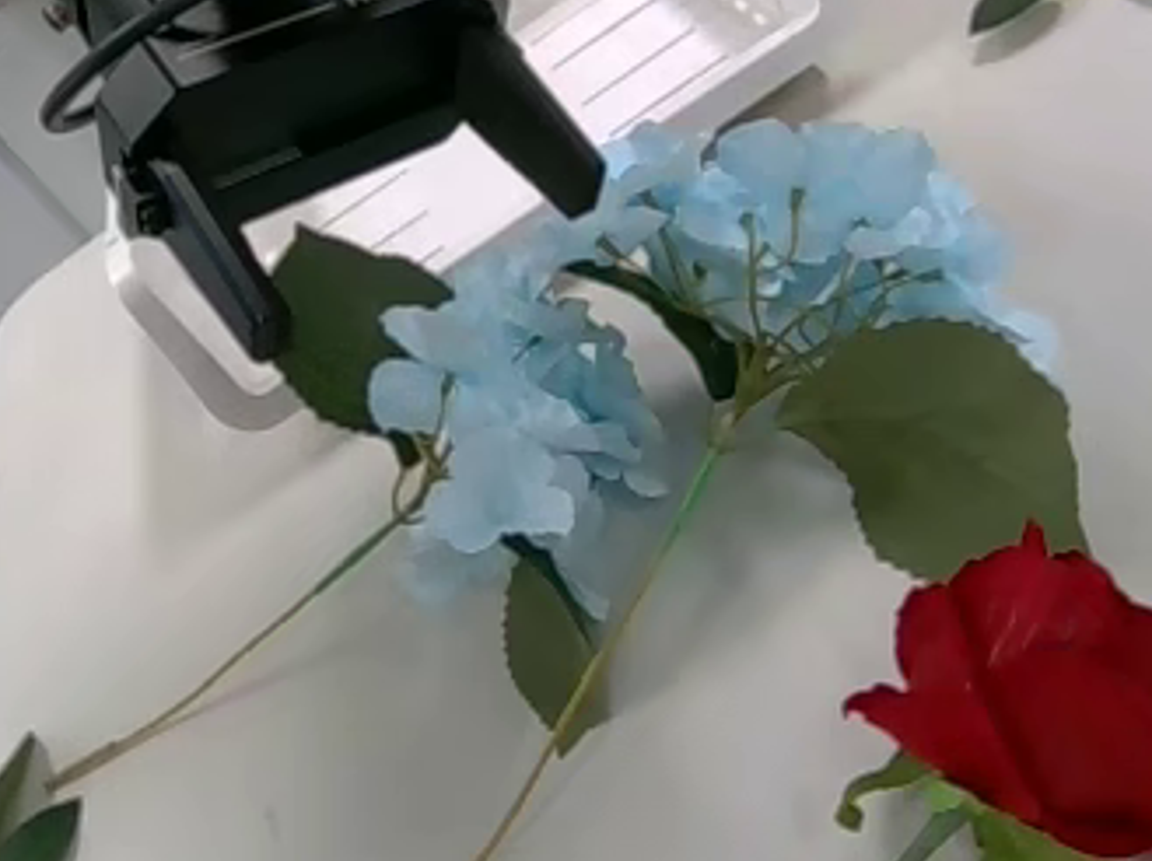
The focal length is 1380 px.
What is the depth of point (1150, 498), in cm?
40.6
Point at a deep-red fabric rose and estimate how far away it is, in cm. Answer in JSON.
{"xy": [1034, 687], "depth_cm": 31.4}
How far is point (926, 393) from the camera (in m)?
0.405
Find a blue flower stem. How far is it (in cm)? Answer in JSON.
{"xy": [600, 663], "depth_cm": 46.2}
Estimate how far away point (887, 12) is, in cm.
67.8
